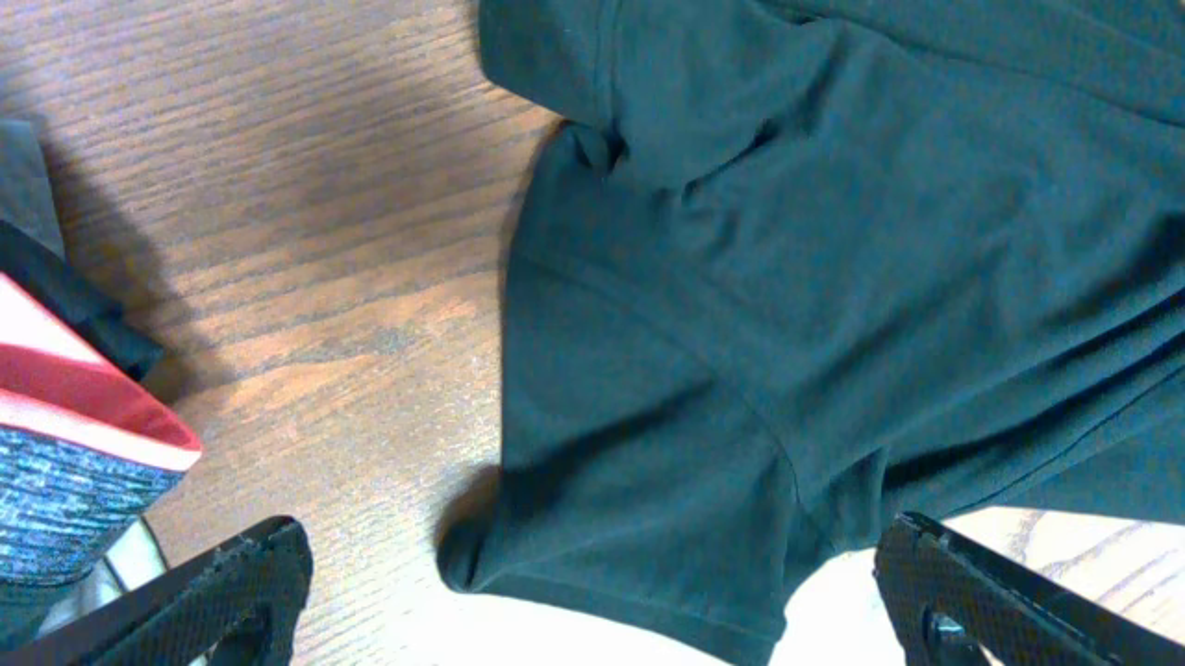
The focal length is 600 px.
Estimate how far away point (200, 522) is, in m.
0.232
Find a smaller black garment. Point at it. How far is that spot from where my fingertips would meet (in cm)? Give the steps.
Where the fingertips would meet: at (589, 546), depth ≈ 9.5 cm
Smaller black garment: at (39, 271), depth ≈ 18.3 cm
Forward = object depth - fingertip depth = 18.3 - 9.5 = 8.8 cm
Right of the fingertips ≈ -17.0 cm
Down from the fingertips ≈ -5.3 cm
Distance = √(forward² + right² + down²) = √(8.8² + (-17.0)² + (-5.3)²) = 19.9 cm
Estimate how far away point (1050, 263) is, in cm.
30.6
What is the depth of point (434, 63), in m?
0.268
